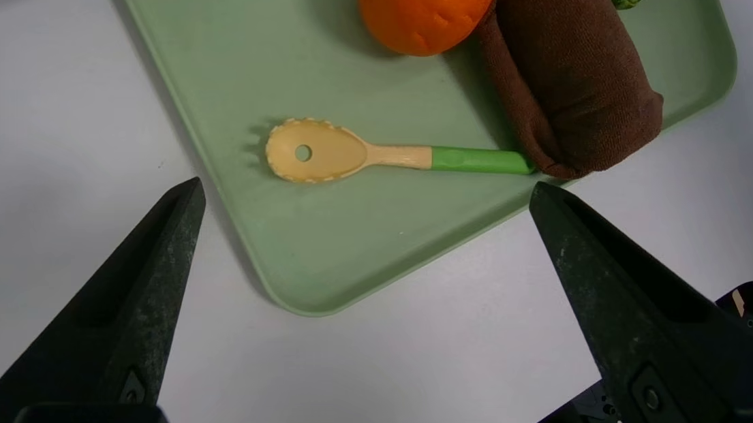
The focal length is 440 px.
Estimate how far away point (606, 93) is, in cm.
23.9
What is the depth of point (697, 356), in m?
0.068
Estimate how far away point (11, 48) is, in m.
0.227
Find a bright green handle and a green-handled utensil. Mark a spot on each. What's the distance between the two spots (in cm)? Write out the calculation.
Bright green handle: at (452, 159), depth ≈ 26.7 cm
Green-handled utensil: at (315, 152), depth ≈ 25.2 cm
Difference in the image plane ≈ 8.2 cm
Depth difference = 26.7 - 25.2 = 1.5 cm
Distance = √(difference in the image plane² + depth difference²) = √(8.2² + 1.5²) = 8.3 cm
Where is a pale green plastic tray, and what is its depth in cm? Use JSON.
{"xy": [267, 53], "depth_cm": 25.6}
